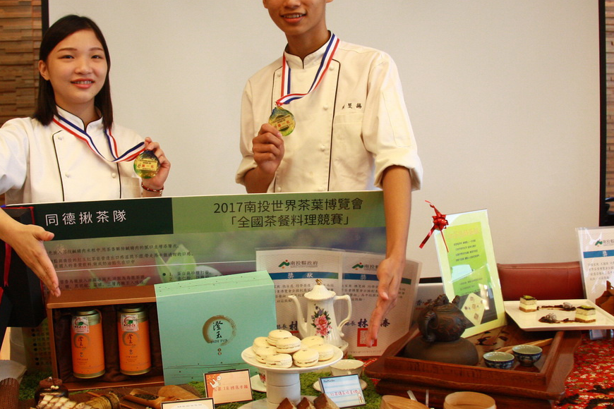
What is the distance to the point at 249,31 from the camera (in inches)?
137

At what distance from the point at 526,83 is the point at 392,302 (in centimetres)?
276

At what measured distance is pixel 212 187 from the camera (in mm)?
3597

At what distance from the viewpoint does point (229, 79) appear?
351 cm

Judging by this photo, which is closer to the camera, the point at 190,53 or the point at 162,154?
the point at 162,154

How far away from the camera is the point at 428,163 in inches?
148

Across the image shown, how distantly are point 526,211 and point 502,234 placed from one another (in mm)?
208

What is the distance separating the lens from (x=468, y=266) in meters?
1.55

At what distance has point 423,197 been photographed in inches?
149

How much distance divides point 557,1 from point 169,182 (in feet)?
8.50

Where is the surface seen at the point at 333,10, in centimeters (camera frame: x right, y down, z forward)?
(15, -115, 356)

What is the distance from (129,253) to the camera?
1424 mm

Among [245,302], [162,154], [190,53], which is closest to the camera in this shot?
[245,302]

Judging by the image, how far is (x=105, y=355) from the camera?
136 cm

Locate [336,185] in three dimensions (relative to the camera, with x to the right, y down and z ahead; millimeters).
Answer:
(87, -56, 1821)

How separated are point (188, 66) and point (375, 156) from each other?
2.03m

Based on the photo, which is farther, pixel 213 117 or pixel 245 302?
pixel 213 117

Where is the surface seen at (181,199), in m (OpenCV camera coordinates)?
(-0.30, -0.01, 1.41)

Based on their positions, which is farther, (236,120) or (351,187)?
(236,120)

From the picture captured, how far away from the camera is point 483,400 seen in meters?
1.15

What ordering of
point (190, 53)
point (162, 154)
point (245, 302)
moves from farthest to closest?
point (190, 53) → point (162, 154) → point (245, 302)

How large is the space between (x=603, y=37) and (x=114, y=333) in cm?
359

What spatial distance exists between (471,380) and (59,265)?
95cm
